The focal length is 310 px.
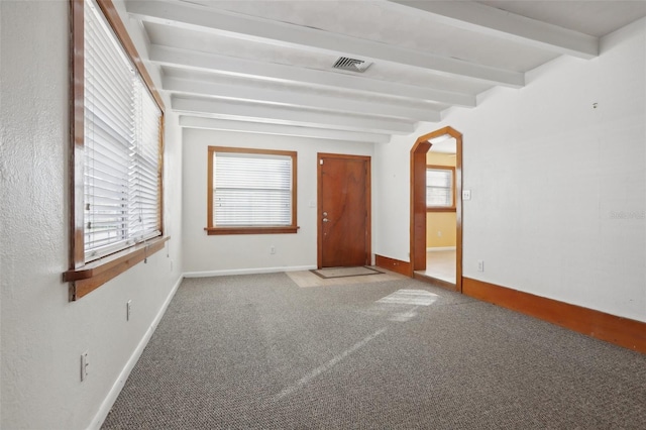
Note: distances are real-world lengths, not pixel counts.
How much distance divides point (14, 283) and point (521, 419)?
2166 mm

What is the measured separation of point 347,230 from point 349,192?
28.5 inches

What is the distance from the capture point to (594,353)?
2.28 metres

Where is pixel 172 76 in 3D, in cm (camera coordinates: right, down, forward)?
(-157, -145, 326)

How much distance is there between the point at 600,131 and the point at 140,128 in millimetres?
3697

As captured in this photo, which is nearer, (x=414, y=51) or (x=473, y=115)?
(x=414, y=51)

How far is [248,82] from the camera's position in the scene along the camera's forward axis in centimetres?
334

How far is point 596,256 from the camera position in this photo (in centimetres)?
261

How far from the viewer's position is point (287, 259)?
17.8 feet

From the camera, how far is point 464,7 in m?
2.13

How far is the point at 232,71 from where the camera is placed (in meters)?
2.83

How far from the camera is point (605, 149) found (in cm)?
255

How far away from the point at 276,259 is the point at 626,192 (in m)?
4.40

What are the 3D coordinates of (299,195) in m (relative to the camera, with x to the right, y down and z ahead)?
(-0.42, -0.35, 5.48)

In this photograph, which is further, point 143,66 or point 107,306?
point 143,66

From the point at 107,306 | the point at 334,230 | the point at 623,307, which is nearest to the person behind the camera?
the point at 107,306

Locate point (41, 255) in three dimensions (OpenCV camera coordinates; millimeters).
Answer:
(-972, 141, 1079)

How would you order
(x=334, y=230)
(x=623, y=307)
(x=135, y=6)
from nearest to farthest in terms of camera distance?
(x=135, y=6) → (x=623, y=307) → (x=334, y=230)

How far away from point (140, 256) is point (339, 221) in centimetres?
394

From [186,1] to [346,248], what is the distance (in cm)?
453

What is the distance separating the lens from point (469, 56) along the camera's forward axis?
2842 millimetres

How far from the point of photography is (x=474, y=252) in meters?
3.80

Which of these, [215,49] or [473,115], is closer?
[215,49]
